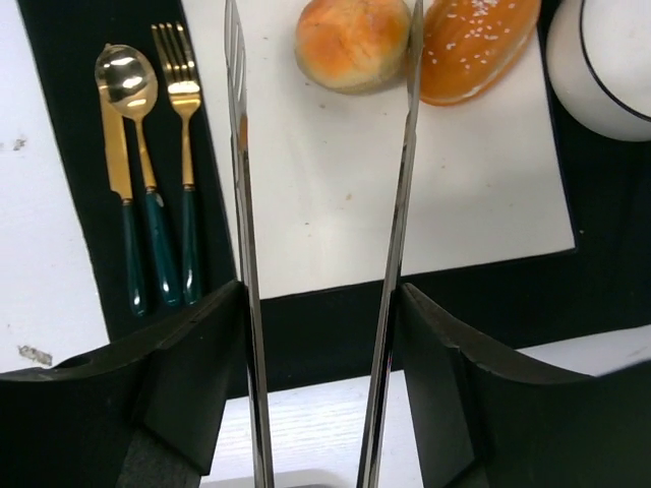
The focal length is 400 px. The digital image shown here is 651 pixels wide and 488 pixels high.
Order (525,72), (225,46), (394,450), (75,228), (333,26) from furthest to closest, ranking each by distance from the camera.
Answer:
(75,228)
(394,450)
(225,46)
(525,72)
(333,26)

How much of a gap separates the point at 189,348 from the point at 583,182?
247 millimetres

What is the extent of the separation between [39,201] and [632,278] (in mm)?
422

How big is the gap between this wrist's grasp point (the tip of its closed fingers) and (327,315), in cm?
12.5

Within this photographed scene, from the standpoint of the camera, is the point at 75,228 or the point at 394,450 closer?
the point at 394,450

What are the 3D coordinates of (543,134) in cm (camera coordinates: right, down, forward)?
(12.7, -6.5, 24.1)

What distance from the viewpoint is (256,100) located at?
0.860ft

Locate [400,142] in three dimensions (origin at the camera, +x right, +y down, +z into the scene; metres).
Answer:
(0.041, -0.062, 0.252)

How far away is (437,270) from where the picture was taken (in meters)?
0.255

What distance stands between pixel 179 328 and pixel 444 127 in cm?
20.6

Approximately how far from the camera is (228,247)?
277 millimetres

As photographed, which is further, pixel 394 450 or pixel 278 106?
pixel 394 450

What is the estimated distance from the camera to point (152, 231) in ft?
0.920

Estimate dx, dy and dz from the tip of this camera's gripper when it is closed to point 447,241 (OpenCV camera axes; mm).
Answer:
(77, -19, 104)

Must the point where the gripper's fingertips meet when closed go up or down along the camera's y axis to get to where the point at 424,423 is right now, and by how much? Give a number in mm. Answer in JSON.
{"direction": "down", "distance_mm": 29}

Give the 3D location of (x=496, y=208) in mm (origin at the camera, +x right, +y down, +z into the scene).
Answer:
(101, -20, 247)

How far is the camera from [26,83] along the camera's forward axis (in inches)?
11.75

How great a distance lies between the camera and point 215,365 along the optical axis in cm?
11.7

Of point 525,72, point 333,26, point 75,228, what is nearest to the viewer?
point 333,26

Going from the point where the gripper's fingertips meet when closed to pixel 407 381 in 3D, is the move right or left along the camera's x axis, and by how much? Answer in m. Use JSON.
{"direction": "right", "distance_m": 0.029}

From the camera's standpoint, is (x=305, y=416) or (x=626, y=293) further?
(x=305, y=416)

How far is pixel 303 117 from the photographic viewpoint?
0.259 metres

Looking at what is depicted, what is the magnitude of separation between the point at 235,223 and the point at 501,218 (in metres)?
0.174

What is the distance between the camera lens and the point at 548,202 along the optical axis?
9.58 inches

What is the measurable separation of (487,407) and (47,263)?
35.1cm

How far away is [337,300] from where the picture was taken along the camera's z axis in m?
0.269

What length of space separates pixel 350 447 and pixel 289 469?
0.050 meters
